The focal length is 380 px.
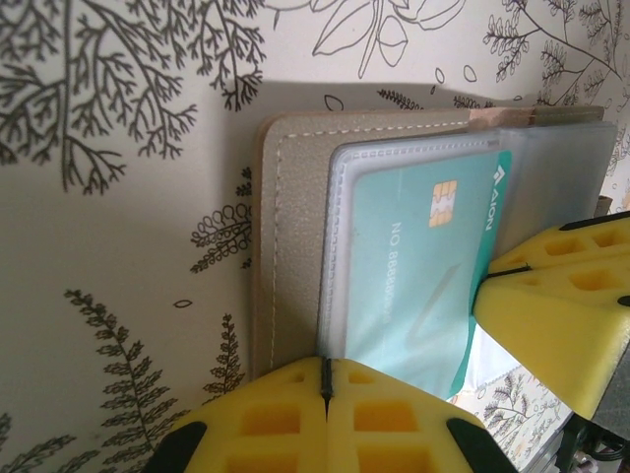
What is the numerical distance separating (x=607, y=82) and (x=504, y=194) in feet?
0.33

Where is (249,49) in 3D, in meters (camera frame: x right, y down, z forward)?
(-0.012, -0.032, 0.065)

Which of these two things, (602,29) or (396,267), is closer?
(396,267)

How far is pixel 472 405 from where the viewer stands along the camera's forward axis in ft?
0.57

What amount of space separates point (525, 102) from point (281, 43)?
9.4 centimetres

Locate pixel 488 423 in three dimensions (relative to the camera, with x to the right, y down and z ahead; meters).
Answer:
(0.088, 0.096, 0.197)

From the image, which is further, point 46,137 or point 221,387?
point 221,387

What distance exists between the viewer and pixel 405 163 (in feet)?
0.27

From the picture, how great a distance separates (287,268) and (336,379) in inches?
0.97

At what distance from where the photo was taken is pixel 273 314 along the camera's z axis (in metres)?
0.08

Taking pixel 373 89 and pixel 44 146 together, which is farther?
pixel 373 89

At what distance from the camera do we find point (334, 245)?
0.08 meters

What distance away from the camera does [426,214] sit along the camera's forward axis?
0.09 metres

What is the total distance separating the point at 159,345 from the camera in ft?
0.23

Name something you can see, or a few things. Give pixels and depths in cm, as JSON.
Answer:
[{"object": "card holder", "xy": [290, 227], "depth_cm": 7.2}, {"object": "counter", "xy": [119, 197], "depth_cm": 5.9}, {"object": "teal credit card", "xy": [413, 267], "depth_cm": 9.5}]

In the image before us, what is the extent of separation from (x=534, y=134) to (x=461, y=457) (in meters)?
0.09

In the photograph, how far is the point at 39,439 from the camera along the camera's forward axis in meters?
0.06

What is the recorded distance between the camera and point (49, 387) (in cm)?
6.1
